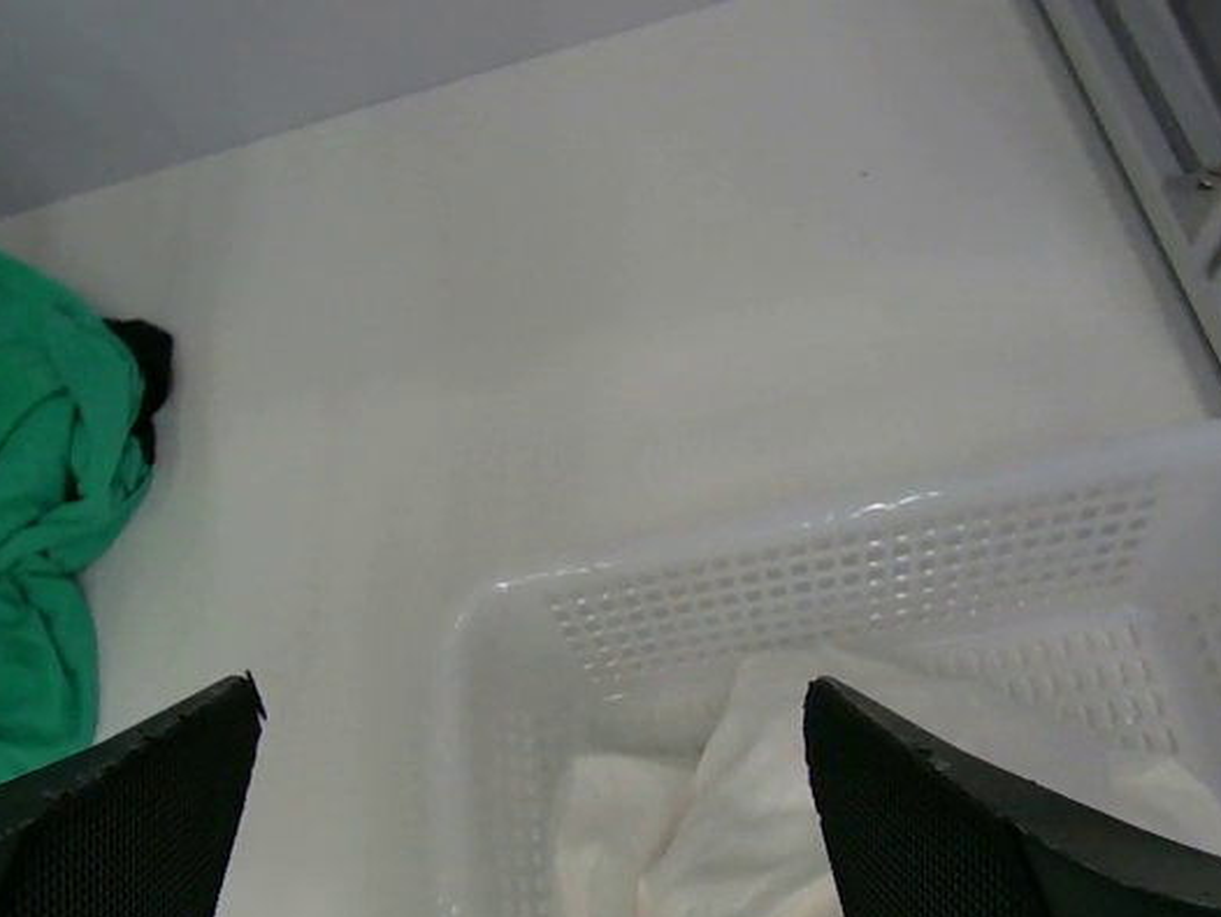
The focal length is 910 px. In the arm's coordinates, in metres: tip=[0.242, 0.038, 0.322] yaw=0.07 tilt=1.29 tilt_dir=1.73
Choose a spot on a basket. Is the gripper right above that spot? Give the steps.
Basket: pixel (1108, 586)
Spot straight below the gripper: (692, 839)
Offset right in the image ≈ 0.181 m
Offset up in the image ≈ 0.109 m
Image right, in the arm's axes = (cos(yaw), sin(yaw)) = (cos(0.07), sin(0.07)) = (0.998, 0.070)
Image up, in the arm's axes = (-sin(yaw), cos(yaw)) = (-0.070, 0.998)
Move = offset right * image right + offset up * image up = 0.181 * (0.998, 0.070) + 0.109 * (-0.070, 0.998) = (0.173, 0.121) m
Goal = tip + move = (0.242, 0.038) + (0.173, 0.121) = (0.415, 0.159) m
Length of the move = sqrt(0.173^2 + 0.121^2) = 0.211 m
Lined up (within 0.02 m)? 0.211 >= 0.02, so no
